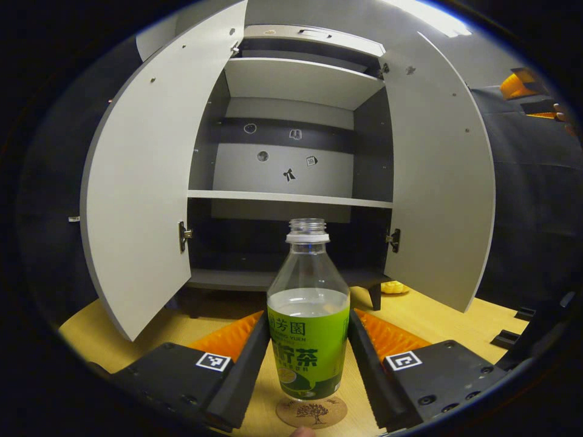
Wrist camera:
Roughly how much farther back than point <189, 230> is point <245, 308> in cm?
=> 12.5 cm
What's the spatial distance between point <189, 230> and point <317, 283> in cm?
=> 31.8 cm
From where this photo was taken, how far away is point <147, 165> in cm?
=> 18.8 cm
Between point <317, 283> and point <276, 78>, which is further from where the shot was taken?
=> point <276, 78>
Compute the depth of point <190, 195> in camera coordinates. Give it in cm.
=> 34.6 cm
